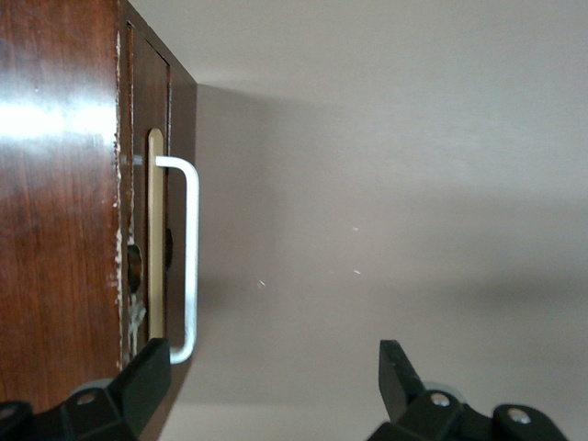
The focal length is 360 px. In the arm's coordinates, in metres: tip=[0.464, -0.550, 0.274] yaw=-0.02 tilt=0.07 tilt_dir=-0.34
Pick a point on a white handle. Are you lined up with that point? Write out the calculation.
White handle: at (178, 354)
Spot straight below the gripper: (273, 250)
Gap right in the image: about -0.077 m
Gap up in the image: about -0.051 m
Image right, in the arm's axes = (cos(yaw), sin(yaw)) = (cos(-0.02), sin(-0.02)) = (1.000, -0.020)
Image up, in the arm's axes = (-sin(yaw), cos(yaw)) = (0.020, 1.000)
Move = gap right * image right + gap up * image up = -0.077 * (1.000, -0.020) + (-0.051) * (0.020, 1.000) = (-0.078, -0.049) m
Goal = tip + move = (0.464, -0.550) + (-0.078, -0.049) = (0.386, -0.599) m
Length of the move = sqrt((-0.078)^2 + (-0.049)^2) = 0.092 m
Lined up (within 0.02 m)? 0.092 >= 0.02, so no
